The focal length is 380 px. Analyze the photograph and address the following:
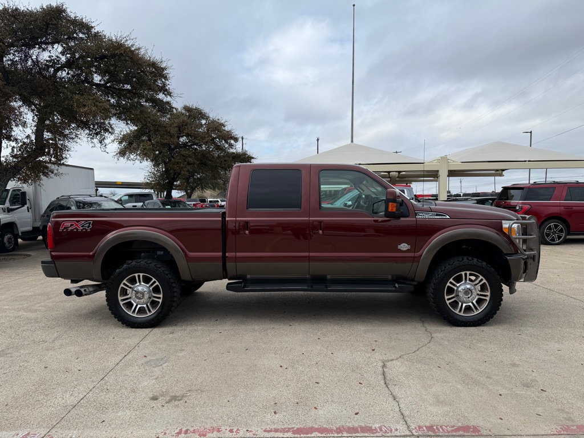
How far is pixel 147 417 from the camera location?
9.06ft

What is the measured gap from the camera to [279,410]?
2.83 metres

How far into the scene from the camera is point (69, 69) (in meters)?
11.4

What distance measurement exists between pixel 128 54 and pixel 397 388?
12.4 meters

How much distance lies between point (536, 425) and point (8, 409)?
3886 mm

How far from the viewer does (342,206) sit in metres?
4.49

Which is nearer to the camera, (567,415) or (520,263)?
(567,415)

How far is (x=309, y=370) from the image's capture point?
342 centimetres

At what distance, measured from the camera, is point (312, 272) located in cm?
450

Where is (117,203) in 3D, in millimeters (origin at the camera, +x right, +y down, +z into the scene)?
(-6201, -556, 13375)

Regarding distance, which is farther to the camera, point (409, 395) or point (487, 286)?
point (487, 286)

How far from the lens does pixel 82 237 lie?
4480 mm

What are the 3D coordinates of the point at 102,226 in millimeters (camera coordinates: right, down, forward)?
(-2243, 85, 4473)

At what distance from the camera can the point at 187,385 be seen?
320 cm

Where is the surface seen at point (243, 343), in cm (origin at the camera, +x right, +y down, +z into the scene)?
(-52, 133, 404)

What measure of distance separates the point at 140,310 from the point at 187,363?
131 centimetres

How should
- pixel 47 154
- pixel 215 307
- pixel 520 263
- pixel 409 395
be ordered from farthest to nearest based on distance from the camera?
pixel 47 154, pixel 215 307, pixel 520 263, pixel 409 395

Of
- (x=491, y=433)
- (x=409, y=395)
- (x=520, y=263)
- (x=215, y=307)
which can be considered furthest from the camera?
(x=215, y=307)

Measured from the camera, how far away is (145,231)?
14.5 feet

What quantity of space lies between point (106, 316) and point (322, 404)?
3.49 metres

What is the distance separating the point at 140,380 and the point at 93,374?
49cm

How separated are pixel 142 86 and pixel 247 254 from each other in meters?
10.8
